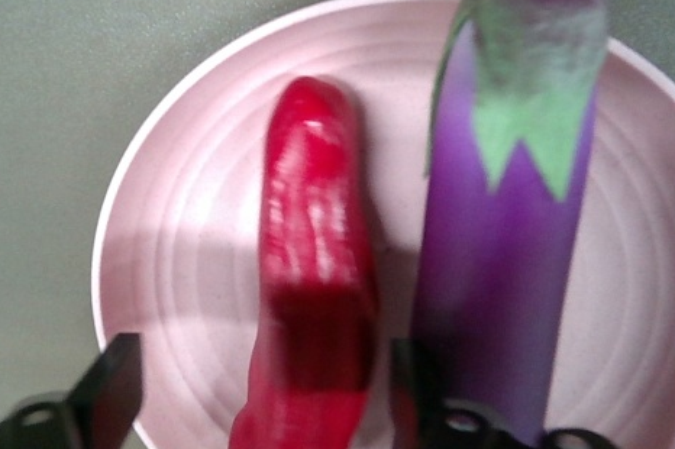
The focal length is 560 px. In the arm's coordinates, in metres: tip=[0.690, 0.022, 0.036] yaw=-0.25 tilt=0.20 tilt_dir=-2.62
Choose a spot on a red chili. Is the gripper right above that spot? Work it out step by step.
Red chili: pixel (304, 294)
Where the gripper would land: (266, 380)
Gap right in the picture: about 0.012 m
Gap up in the picture: about 0.029 m
Picture right, in the arm's axes = (cos(yaw), sin(yaw)) = (cos(-0.25), sin(-0.25)) = (0.969, -0.247)
Picture up, in the arm's axes = (-sin(yaw), cos(yaw)) = (0.247, 0.969)
Move = gap right * picture right + gap up * picture up = 0.012 * (0.969, -0.247) + 0.029 * (0.247, 0.969) = (0.019, 0.025) m
New position = tip + move = (0.690, 0.022) + (0.019, 0.025) = (0.709, 0.047) m
Distance to move = sqrt(0.019^2 + 0.025^2) = 0.031 m
Lined up (within 0.02 m)? 0.031 >= 0.02, so no
